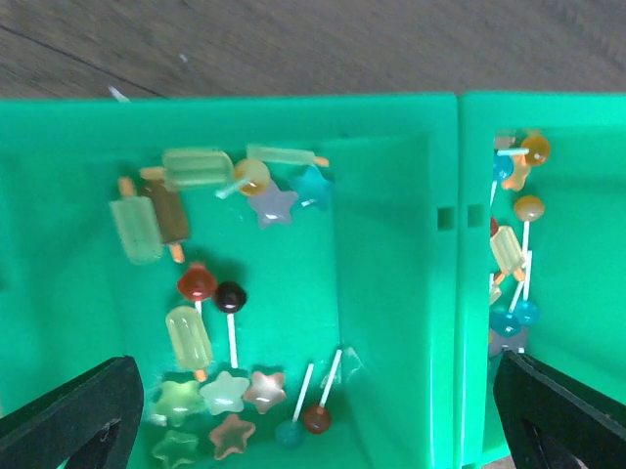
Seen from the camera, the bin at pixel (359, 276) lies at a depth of 15.8 centimeters.
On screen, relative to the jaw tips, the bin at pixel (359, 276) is higher.
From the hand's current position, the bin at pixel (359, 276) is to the right.
